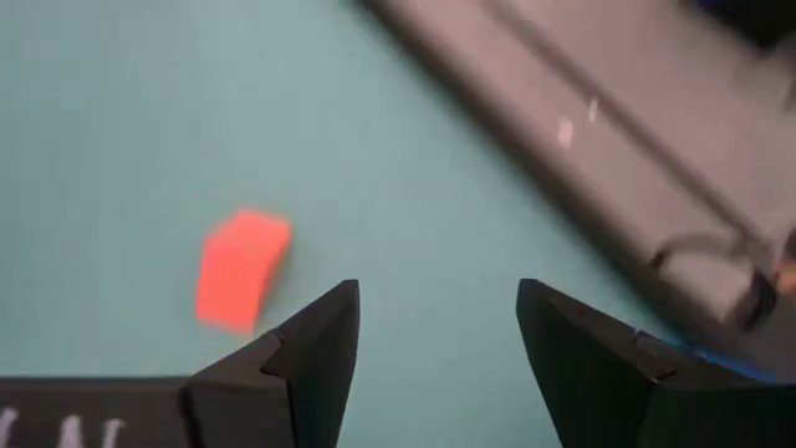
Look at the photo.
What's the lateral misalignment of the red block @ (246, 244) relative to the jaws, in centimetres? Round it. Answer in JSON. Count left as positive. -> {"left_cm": 8}
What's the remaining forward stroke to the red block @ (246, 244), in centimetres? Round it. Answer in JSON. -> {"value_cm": 8}
